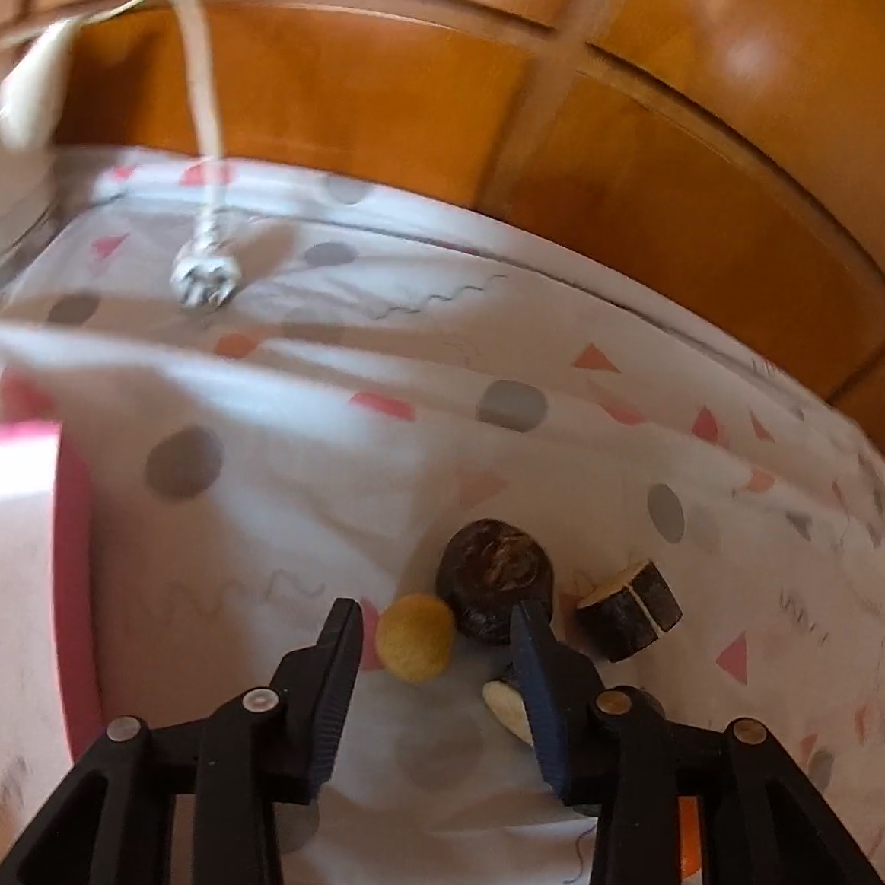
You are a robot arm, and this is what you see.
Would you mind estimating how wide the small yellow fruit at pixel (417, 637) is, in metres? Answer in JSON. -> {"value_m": 0.024}
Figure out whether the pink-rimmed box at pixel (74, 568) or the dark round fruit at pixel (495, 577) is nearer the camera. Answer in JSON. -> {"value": "pink-rimmed box"}
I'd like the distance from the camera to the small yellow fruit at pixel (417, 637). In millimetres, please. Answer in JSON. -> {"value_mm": 131}
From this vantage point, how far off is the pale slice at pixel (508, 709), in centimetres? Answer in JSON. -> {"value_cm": 14.0}
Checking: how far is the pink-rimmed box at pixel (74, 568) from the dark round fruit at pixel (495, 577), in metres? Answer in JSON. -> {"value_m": 0.132}
